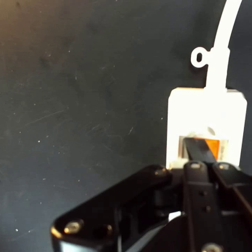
Q1. Is distance camera to the spot at column 119, row 83 smaller than 400 mm? Answer yes or no.
A1. Yes

Q2. Does the spot at column 0, row 149 lie beyond 700 mm of the camera? Answer yes or no.
A2. No

Q3. Find the real distance, not the image one, between the spot at column 119, row 83 and the spot at column 12, row 70. (Unit: millimetres) Number only.
A3. 99

Q4. Compute the depth of the spot at column 183, row 79 in camera coordinates. (Unit: millimetres) Number only.
A4. 199

